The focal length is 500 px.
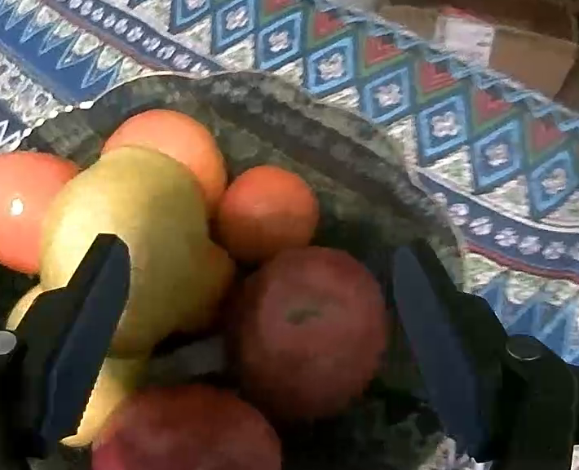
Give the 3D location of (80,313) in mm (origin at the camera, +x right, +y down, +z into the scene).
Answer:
(-37, 16, 85)

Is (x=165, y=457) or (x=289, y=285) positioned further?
(x=289, y=285)

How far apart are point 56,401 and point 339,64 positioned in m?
0.25

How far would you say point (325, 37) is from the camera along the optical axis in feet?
0.92

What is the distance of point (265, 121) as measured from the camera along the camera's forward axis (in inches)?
9.78

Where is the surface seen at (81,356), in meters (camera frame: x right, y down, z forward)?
(-0.036, 0.023, 0.084)

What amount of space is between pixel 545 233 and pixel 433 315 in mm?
174

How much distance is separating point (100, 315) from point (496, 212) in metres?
0.21

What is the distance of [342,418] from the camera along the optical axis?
0.718 ft

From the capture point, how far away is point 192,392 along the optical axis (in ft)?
0.60

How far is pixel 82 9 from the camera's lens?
314 millimetres

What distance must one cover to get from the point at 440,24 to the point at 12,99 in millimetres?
493

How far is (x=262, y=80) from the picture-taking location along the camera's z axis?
0.800 ft

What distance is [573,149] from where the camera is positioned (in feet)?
0.81

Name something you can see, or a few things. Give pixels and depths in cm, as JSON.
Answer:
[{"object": "fruit bowl", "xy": [362, 165], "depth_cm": 23.7}]

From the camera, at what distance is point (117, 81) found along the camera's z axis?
0.30 metres

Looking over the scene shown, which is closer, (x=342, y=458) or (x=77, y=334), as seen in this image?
(x=77, y=334)
